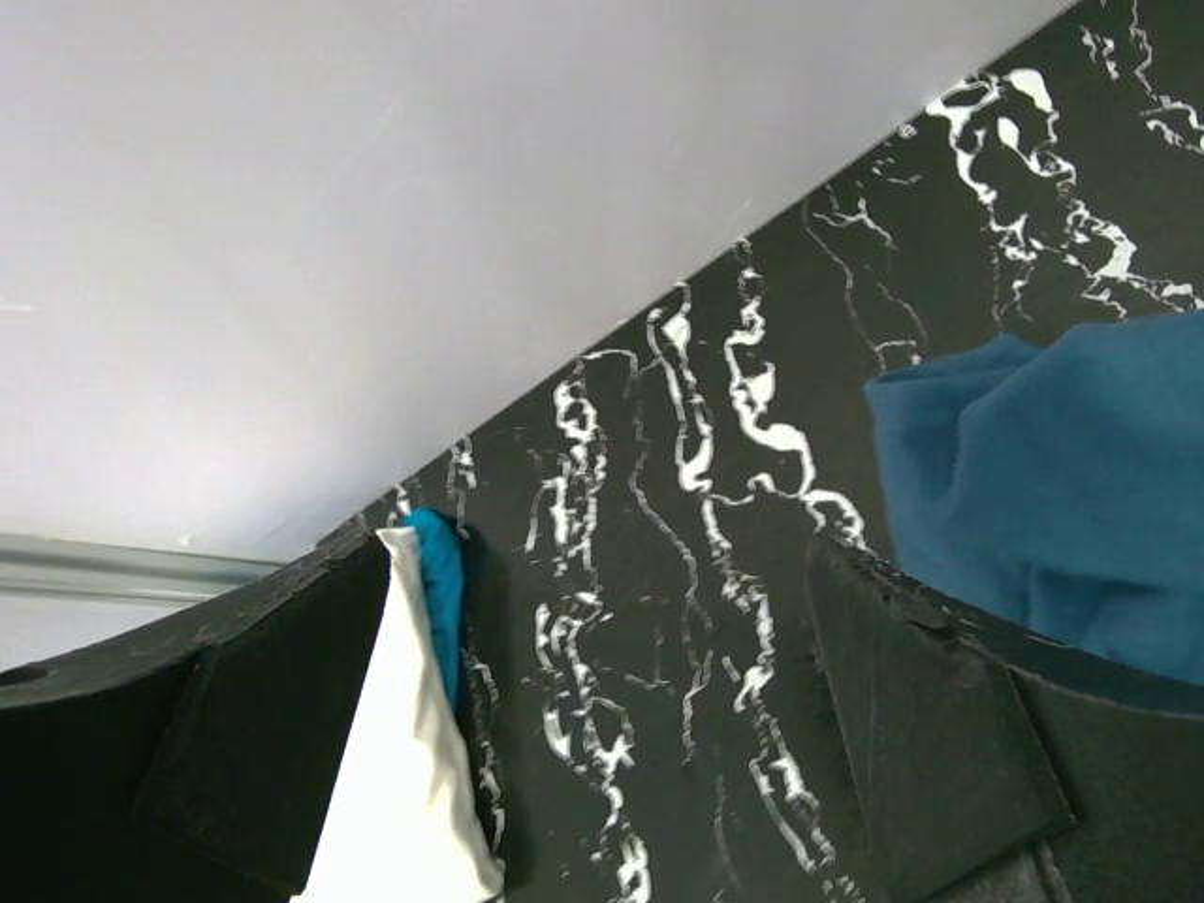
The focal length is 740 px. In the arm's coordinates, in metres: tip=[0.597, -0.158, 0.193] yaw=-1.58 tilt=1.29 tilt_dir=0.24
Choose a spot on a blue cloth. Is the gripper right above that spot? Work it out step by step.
Blue cloth: at (1043, 471)
Spot straight below the gripper: (891, 629)
Offset right in the image ≈ 0.070 m
Offset up in the image ≈ 0.028 m
Image right, in the arm's axes = (cos(yaw), sin(yaw)) = (cos(-1.58), sin(-1.58)) = (-0.009, -1.000)
Image up, in the arm's axes = (-sin(yaw), cos(yaw)) = (1.000, -0.009)
Move = offset right * image right + offset up * image up = 0.070 * (-0.009, -1.000) + 0.028 * (1.000, -0.009) = (0.027, -0.070) m
Target = tip + move = (0.597, -0.158) + (0.027, -0.070) = (0.624, -0.228) m
Distance to move = sqrt(0.027^2 + (-0.070)^2) = 0.075 m
Lined up (within 0.02 m)? 0.075 >= 0.02, so no
